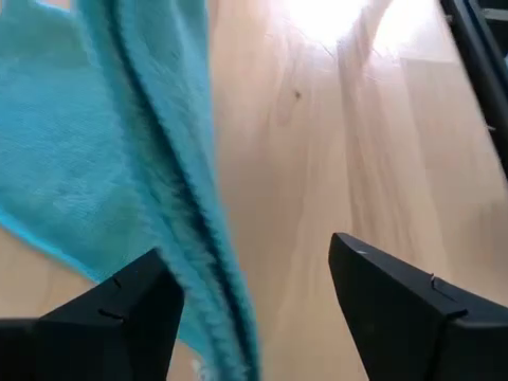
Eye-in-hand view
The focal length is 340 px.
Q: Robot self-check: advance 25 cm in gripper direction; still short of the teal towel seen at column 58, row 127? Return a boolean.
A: False
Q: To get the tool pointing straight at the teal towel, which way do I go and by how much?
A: Left: 11 cm; up: 2 cm
